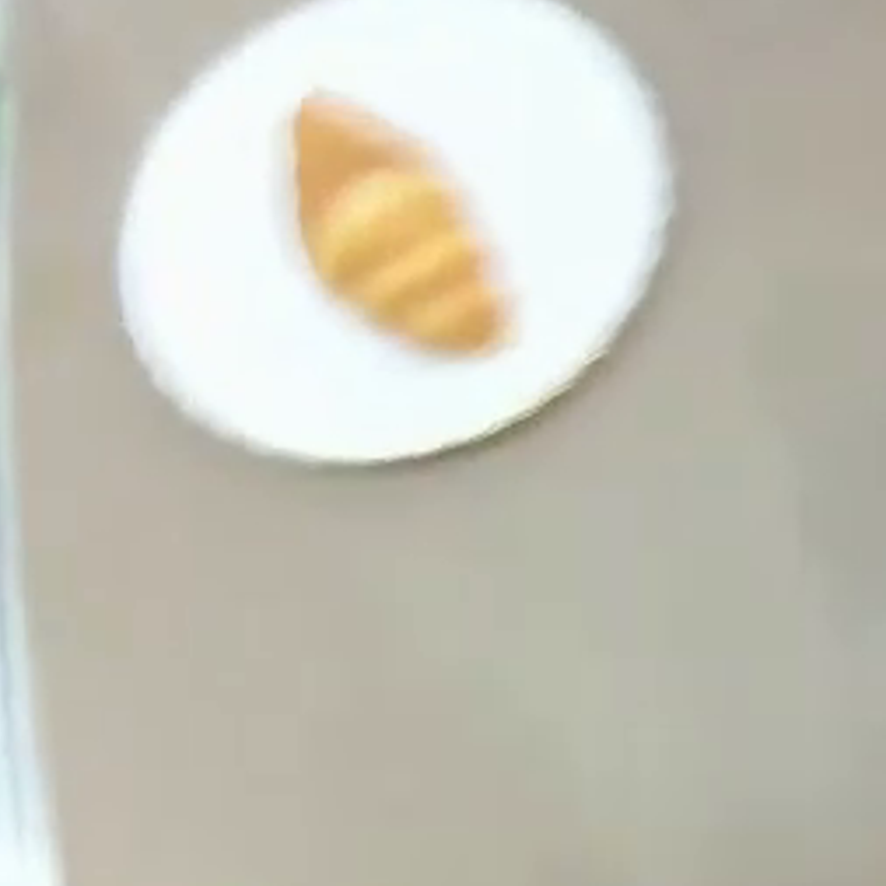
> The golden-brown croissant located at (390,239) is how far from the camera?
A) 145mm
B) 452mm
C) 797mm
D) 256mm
B
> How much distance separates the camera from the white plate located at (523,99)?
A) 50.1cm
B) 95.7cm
A
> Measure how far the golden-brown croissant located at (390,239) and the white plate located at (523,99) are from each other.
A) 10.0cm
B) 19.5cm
A
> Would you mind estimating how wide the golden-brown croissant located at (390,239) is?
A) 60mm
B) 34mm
A
